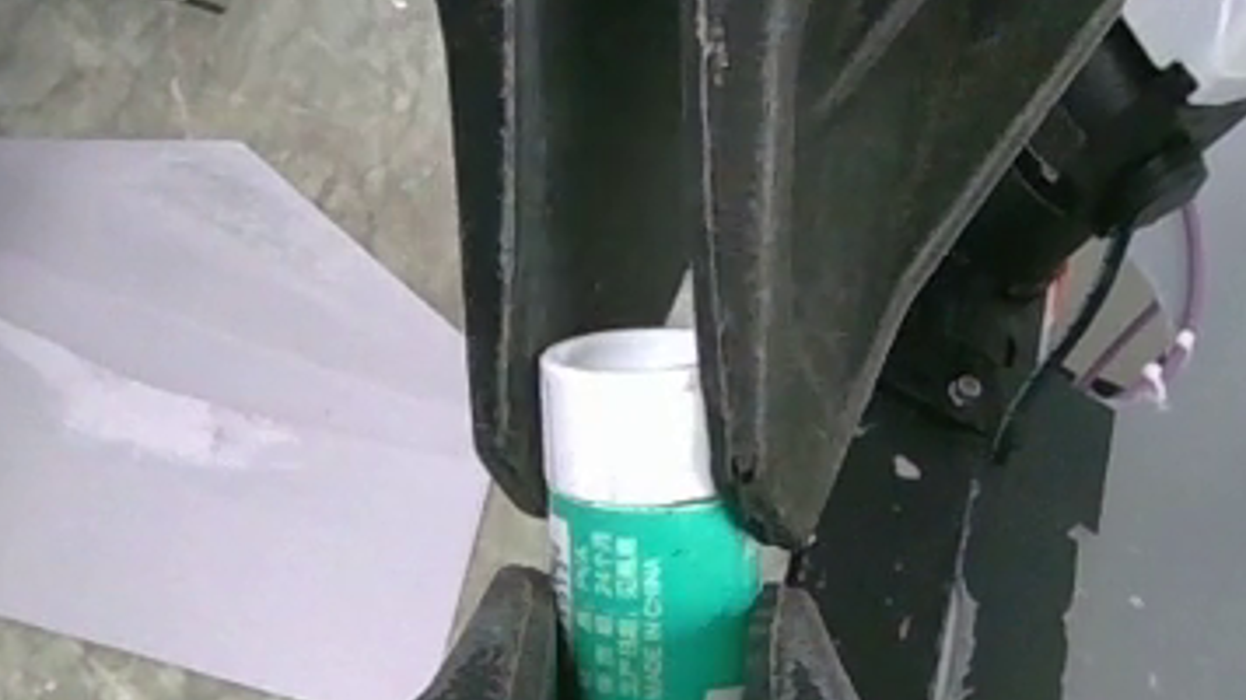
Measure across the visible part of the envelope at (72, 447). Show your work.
True span ≈ 15.3 cm
Edges: (24, 620), (157, 145)
Apparent span = √((157 − 24)² + (620 − 145)²) = 493 px
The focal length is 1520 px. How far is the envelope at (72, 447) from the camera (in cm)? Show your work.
Distance = focal length × true span / apparent span = 1520 × 15.3 / 493 = 47.2 cm
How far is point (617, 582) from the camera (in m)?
0.128
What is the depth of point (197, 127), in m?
0.523
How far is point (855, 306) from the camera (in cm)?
14.1
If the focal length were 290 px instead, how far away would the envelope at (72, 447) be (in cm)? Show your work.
Distance = focal length × true span / apparent span = 290 × 15.3 / 493 = 9.0 cm
